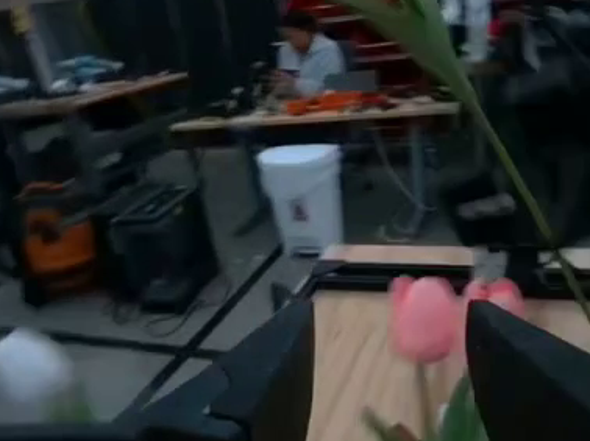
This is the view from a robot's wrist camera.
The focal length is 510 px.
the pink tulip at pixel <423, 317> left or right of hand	right
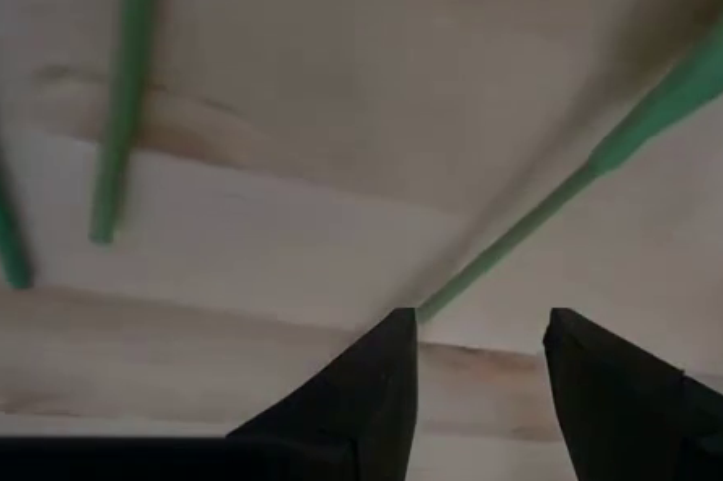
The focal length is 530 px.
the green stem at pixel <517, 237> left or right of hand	right
